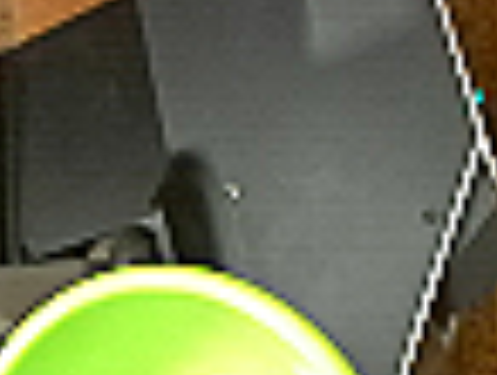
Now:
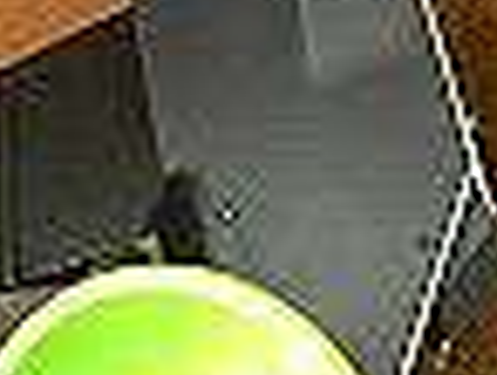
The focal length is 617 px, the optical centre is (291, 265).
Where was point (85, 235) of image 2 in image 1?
[91, 213]
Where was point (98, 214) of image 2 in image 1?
[105, 195]
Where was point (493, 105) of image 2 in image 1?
out of view
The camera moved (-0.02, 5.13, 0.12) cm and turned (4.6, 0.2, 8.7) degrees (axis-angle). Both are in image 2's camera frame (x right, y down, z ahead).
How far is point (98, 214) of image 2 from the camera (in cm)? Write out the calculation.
Same point in image 1: (105, 195)
Lens distortion: small
With the camera's turn undone = (105, 195) rotated by (-4.6, -0.2, -8.7) degrees = (99, 274)
Parallax in y = 274 − 214 = 60 px
Pixels from centre = 274 − 265 = 9 px
Depth = (focal length × move down − pixels from centre × move ahead) / parallax = (617 × 5.13 − 9 × 0.12) / 60 = (3165.21 − 1.08) / 60 = 3164.13 / 60 = 52.7 cm
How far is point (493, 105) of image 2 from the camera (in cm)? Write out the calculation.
Same point in image 1: out of view, so can't triangulate
Depth by eye ≈ 67.4 cm
